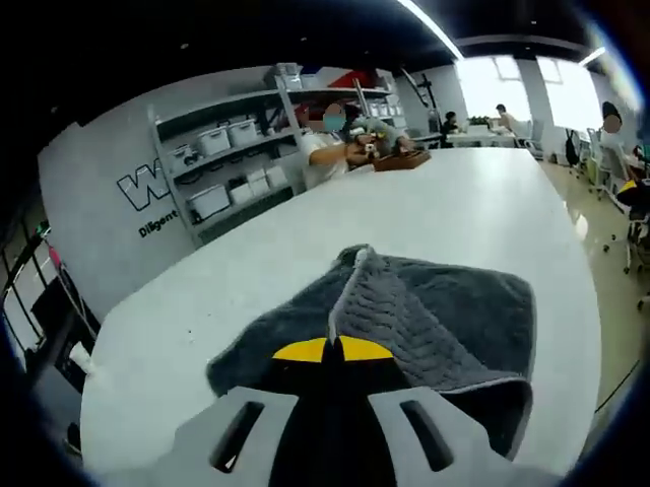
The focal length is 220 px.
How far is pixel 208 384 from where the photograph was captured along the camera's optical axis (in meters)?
0.219

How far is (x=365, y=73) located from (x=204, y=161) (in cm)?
457.3

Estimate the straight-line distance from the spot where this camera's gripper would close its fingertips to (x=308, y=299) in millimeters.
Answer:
193

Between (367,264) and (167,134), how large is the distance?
2546mm

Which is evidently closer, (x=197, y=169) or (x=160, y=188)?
(x=160, y=188)

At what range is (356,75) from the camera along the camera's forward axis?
3.809 meters

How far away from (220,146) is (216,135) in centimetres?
12.3

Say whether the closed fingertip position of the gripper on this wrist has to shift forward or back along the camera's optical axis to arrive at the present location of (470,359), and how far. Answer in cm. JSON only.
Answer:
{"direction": "forward", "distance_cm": 2.5}

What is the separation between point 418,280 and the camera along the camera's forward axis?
0.946 feet

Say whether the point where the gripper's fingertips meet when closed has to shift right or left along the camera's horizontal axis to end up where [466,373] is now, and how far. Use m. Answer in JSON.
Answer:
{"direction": "right", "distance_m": 0.123}

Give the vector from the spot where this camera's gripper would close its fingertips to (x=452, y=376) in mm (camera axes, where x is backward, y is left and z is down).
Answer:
(-13, -109, 65)

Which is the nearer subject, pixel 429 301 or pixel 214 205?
pixel 429 301

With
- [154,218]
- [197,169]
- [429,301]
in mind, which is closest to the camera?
[429,301]

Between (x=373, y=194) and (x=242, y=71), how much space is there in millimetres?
3016

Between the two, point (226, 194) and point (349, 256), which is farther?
point (226, 194)

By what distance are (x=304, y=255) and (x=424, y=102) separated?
181.4 centimetres

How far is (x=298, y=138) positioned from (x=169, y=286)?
217.3 cm

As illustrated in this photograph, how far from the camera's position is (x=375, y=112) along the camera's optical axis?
334.9 centimetres

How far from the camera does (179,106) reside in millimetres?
1729

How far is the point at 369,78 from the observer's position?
4.077 meters

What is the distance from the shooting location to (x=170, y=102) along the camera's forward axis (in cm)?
163.1

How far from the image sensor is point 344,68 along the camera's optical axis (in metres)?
3.547

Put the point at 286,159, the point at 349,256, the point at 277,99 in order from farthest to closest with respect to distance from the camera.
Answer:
the point at 277,99, the point at 286,159, the point at 349,256

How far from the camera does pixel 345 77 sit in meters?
3.597

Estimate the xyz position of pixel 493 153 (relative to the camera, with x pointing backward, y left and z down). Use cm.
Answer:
(-94.6, -99.9, -55.0)

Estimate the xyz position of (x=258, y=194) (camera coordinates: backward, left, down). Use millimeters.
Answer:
(-2337, 814, -567)

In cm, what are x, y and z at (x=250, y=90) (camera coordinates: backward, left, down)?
(-232.6, 111.6, -216.0)
